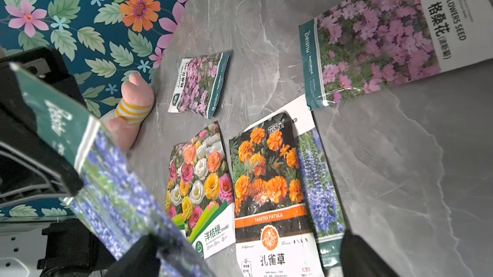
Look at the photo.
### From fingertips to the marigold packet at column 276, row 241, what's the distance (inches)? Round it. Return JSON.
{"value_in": 8}

